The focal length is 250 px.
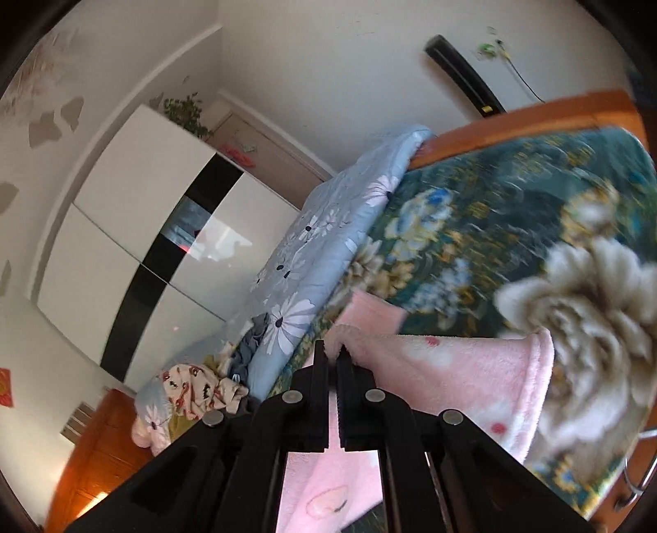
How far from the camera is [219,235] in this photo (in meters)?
1.686

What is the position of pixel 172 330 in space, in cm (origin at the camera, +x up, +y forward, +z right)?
(-36.1, 163.4, -118.3)

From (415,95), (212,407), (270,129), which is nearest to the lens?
(212,407)

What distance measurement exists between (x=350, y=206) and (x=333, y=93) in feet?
5.590

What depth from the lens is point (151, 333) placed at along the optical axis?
1.573 meters

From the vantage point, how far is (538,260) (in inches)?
8.77

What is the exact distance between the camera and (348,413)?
0.243 feet

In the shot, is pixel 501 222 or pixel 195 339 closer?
pixel 501 222

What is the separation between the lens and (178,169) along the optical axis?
1501 millimetres

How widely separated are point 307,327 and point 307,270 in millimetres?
172

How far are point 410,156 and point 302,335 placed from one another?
0.605 meters

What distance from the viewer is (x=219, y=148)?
260.8 cm

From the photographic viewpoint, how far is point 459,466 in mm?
46

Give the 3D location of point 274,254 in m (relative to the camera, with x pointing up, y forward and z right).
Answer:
(0.170, 1.479, -0.315)

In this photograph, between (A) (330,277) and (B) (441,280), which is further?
(A) (330,277)

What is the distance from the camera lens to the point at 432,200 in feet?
1.595

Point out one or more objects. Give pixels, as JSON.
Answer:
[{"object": "daisy quilt", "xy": [325, 238]}]

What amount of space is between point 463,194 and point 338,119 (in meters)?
2.127
